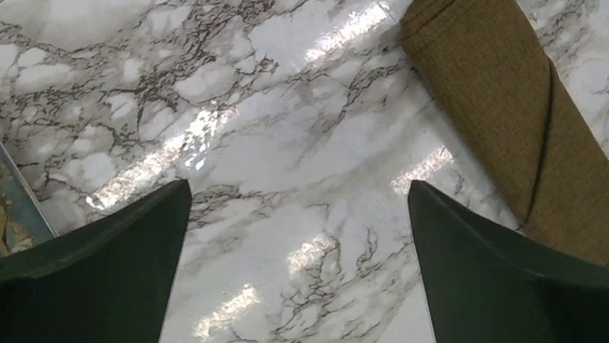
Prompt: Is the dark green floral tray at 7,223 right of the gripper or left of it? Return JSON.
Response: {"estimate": "left"}

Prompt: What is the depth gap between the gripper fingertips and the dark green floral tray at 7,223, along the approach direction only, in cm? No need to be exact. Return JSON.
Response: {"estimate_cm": 5}

